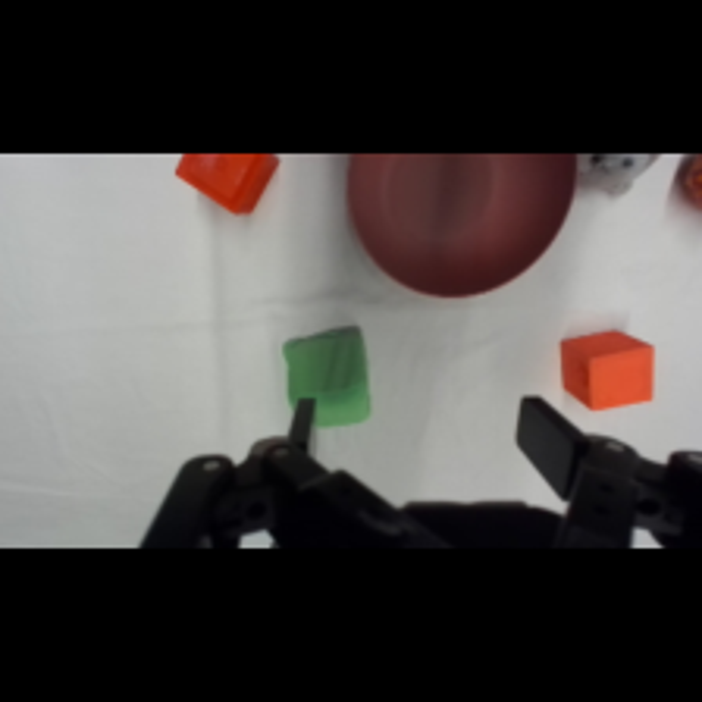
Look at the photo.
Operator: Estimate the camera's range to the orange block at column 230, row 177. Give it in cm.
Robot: Somewhere near 29.7 centimeters.
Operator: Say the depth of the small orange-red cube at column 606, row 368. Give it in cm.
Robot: About 34.3 centimeters from the camera.
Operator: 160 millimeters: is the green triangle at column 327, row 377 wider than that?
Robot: no
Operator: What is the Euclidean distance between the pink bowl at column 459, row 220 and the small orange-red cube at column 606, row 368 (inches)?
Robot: Around 7.5 inches.
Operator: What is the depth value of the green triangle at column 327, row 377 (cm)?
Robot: Somewhere near 36.6 centimeters.
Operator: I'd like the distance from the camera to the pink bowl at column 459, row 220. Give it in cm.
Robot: 34.9 centimeters from the camera.
